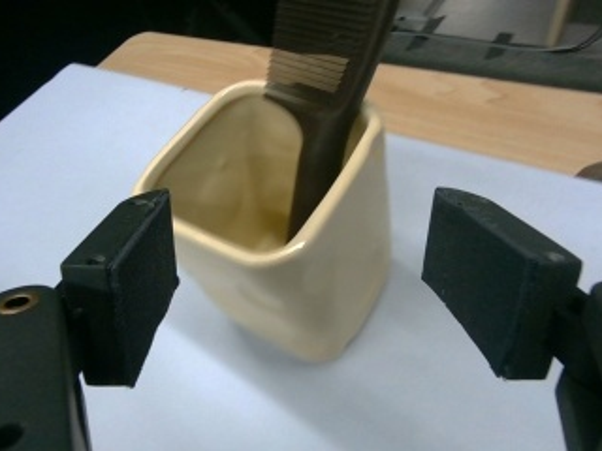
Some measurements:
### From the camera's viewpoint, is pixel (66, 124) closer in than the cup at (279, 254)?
Nope.

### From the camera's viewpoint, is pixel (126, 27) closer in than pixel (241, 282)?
Nope.

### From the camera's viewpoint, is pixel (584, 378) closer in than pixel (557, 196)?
Yep.

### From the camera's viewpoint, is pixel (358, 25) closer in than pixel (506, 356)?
Nope.

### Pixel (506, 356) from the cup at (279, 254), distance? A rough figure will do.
3 in.

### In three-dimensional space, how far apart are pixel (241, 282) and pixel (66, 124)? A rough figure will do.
14 in.

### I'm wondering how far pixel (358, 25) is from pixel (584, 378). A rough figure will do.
5 in.

